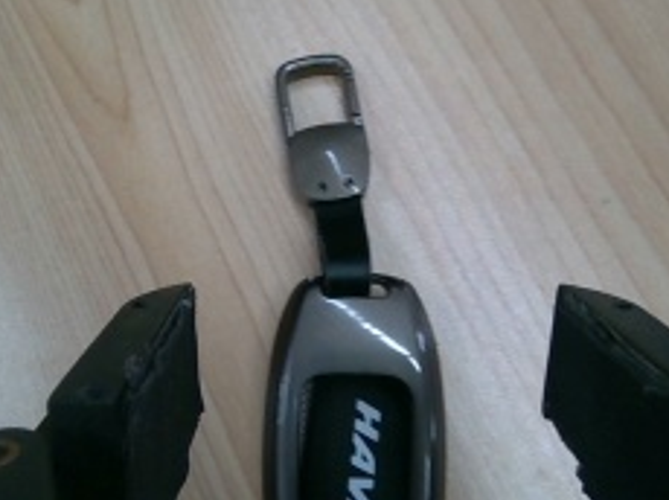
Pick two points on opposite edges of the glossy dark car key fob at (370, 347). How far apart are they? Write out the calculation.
Real size: about 3.6 cm
Edges: (277, 347), (434, 347)
Size in the image = 434 - 277 = 157 px
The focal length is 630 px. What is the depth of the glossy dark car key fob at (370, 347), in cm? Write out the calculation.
Depth = focal length * real size / size in the image = 630 * 3.6 / 157 = 14.4 cm
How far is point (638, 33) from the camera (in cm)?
17.4
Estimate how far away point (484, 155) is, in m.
0.169
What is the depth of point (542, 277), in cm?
16.2
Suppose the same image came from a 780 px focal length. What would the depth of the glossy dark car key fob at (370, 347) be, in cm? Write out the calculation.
Depth = focal length * real size / size in the image = 780 * 3.6 / 157 = 17.9 cm
